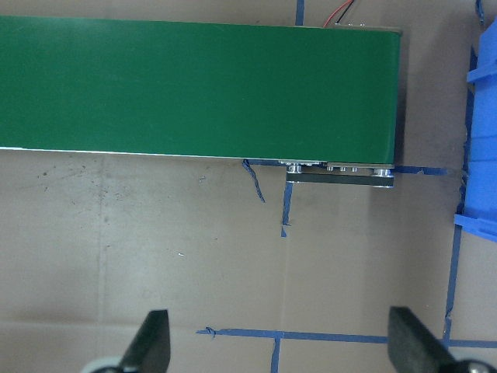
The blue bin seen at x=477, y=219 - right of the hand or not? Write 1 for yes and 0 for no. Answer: 1
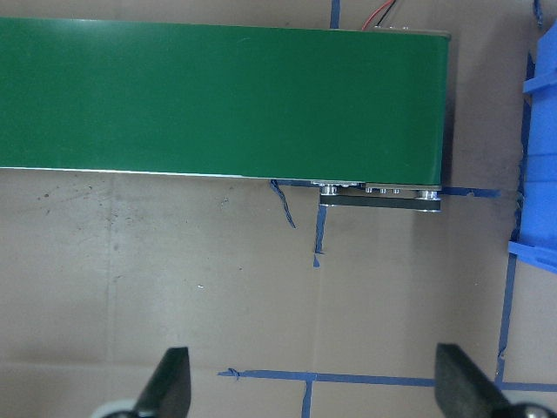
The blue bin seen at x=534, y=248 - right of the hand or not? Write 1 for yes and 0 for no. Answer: 1
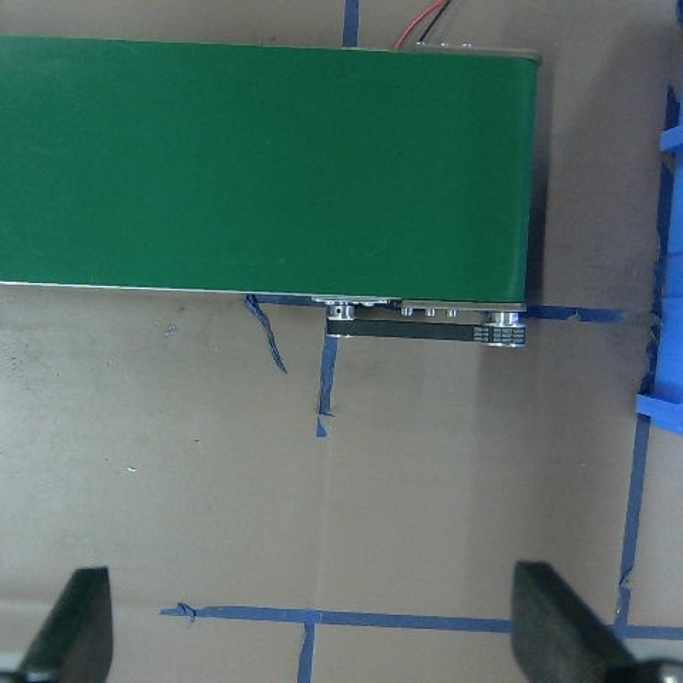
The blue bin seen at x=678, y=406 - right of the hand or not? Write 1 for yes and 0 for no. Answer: 1
